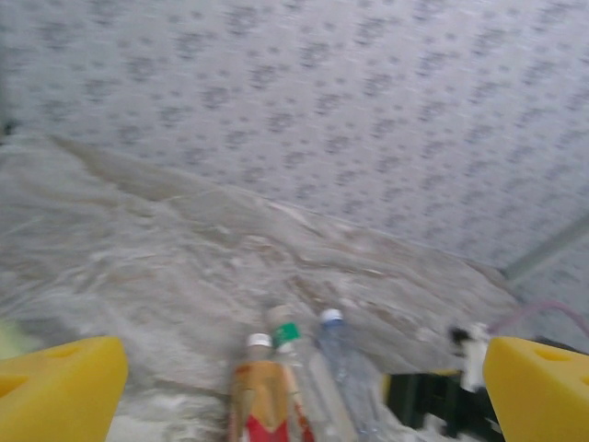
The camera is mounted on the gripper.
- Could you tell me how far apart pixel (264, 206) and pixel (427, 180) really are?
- Approximately 34.1 cm
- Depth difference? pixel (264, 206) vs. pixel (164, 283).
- Approximately 19.7 cm
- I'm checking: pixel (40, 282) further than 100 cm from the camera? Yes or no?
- No
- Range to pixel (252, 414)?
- Approximately 40.2 cm
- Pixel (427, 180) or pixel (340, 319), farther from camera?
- Pixel (427, 180)
